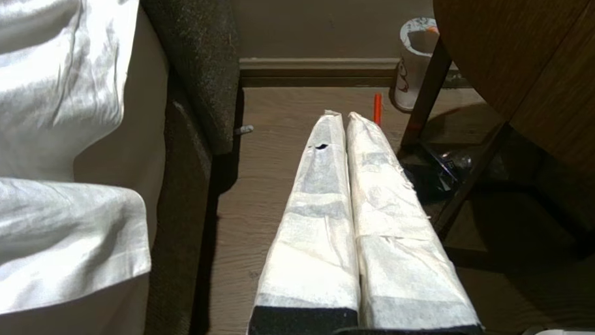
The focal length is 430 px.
### What's the z-distance of the spot at (124, 259) from the camera?
Around 241 millimeters.

### What's the depth of the spot at (539, 173) in this frame?
Around 814 millimeters.

### Need the farther of the spot at (447, 168) and the spot at (588, 110) from the camera.
The spot at (447, 168).

### How far into the scene is the spot at (344, 93), counting from the camera?
Around 887 millimeters.

### Work out how far the spot at (527, 291) is from the camera's viewpoint.
Around 716 millimeters.

